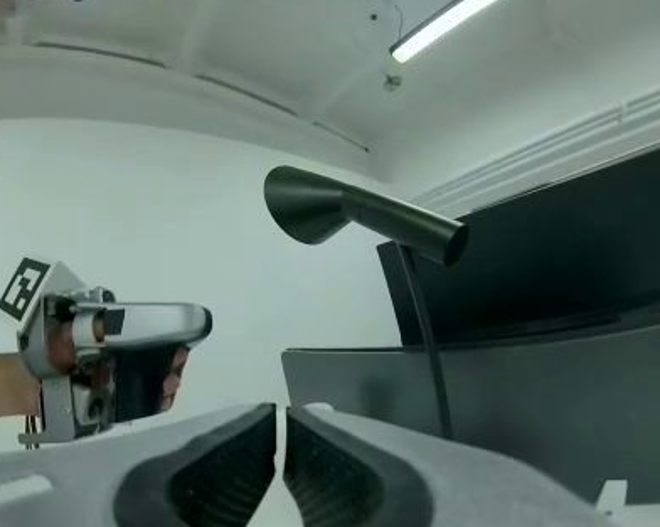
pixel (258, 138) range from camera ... 235 centimeters
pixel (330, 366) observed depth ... 53 centimeters
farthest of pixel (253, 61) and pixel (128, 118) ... Pixel (253, 61)
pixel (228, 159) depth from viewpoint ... 179 centimeters
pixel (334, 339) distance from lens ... 205 centimeters
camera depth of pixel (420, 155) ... 337 centimeters
